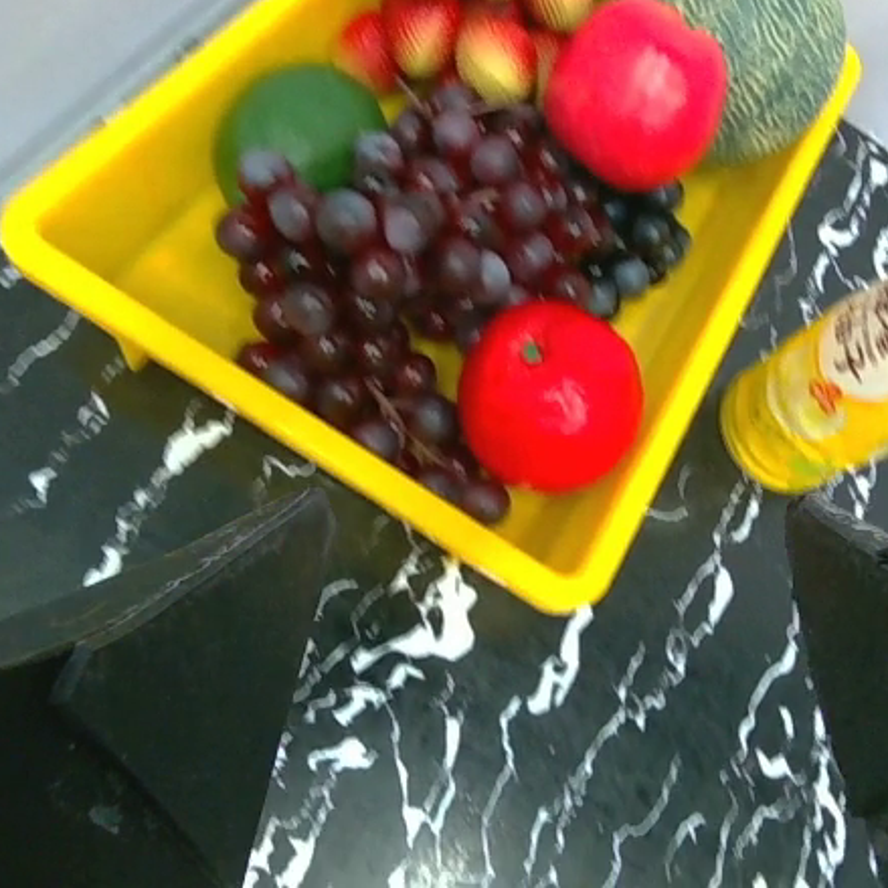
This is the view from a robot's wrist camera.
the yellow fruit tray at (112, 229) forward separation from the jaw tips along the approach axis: 0.168 m
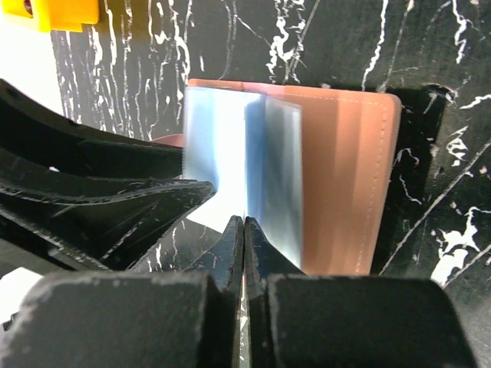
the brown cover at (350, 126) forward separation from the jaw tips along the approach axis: 0.009 m
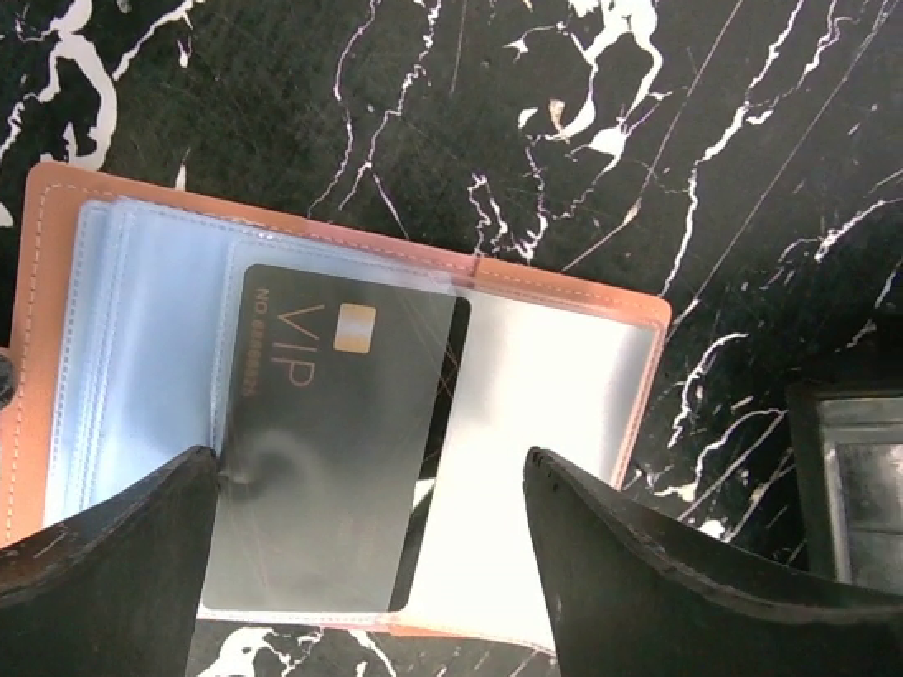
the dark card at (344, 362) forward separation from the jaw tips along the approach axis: 0.019 m
